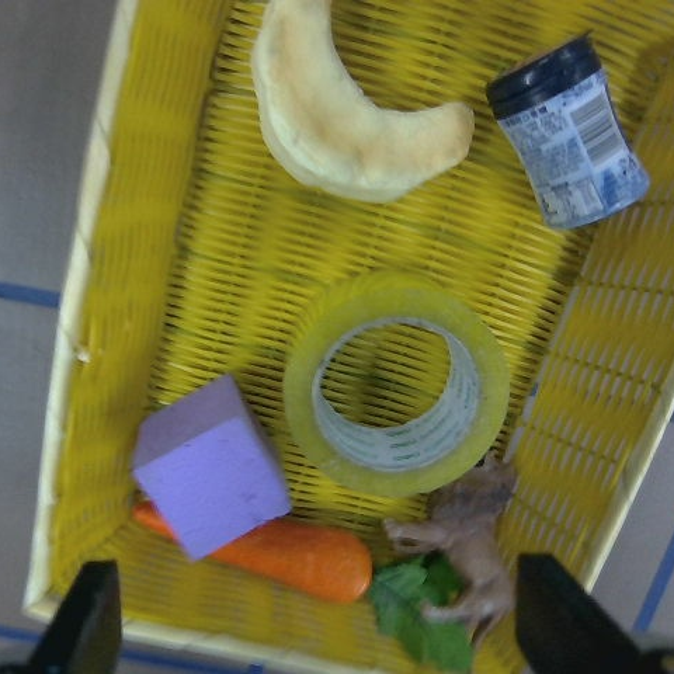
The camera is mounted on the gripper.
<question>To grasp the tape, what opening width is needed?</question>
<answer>11.2 centimetres</answer>
